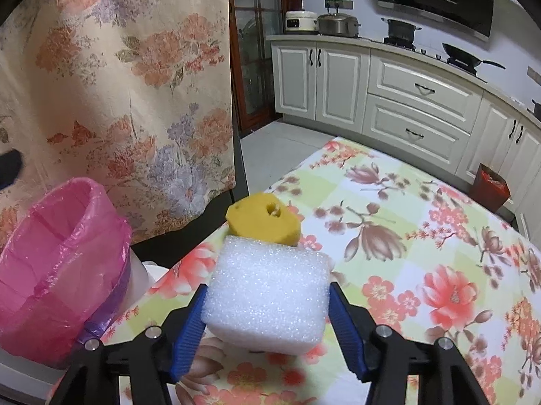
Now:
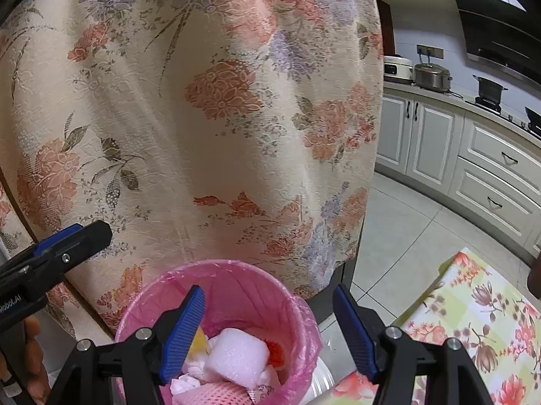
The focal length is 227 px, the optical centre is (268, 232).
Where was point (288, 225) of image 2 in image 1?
[121, 143]
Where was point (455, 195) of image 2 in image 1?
[370, 132]
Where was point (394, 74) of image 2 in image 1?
[297, 27]
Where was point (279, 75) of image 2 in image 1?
[102, 25]
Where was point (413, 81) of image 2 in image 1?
[318, 32]
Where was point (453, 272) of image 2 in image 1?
[315, 156]
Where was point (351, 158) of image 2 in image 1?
[195, 80]
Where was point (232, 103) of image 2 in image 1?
[60, 55]
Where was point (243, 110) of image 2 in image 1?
[67, 57]
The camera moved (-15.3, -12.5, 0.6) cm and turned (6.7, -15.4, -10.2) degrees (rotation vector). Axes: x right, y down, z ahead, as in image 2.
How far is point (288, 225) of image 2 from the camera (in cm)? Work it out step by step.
Match in image 1: (121, 143)
Lens distortion: too large to triangulate
Estimated depth ≈ 33.9 cm
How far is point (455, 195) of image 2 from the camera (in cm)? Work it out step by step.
Match in image 1: (370, 132)
Lens distortion: too large to triangulate
Estimated depth ≈ 114.8 cm
